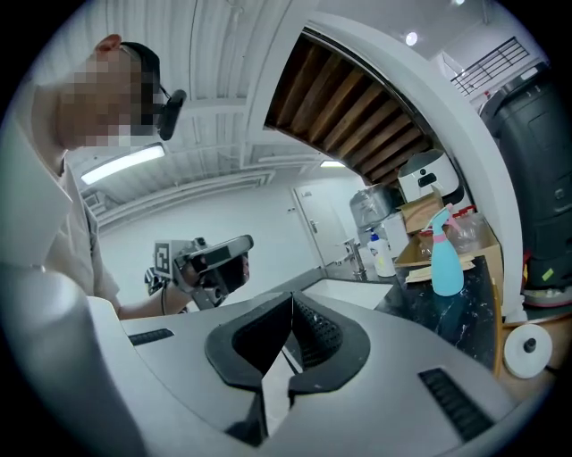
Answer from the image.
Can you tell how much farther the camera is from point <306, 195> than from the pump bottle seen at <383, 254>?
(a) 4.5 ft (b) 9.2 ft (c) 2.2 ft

(b) 9.2 ft

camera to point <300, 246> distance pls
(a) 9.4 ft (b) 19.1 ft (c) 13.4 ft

(a) 9.4 ft

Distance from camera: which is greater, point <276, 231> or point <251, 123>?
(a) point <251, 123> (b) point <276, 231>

(b) point <276, 231>

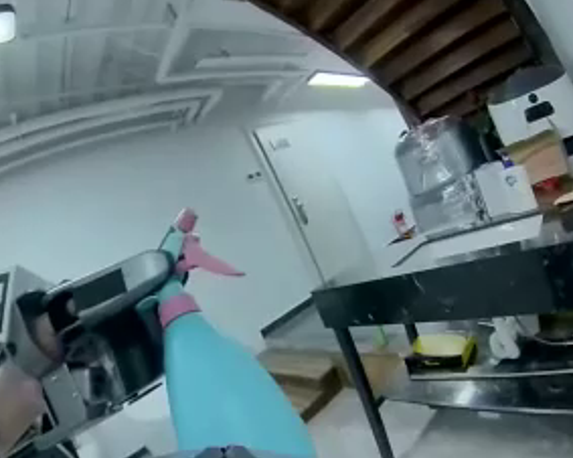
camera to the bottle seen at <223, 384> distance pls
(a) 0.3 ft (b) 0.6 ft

(b) 0.6 ft

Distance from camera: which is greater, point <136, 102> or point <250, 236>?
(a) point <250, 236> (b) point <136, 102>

(a) point <250, 236>

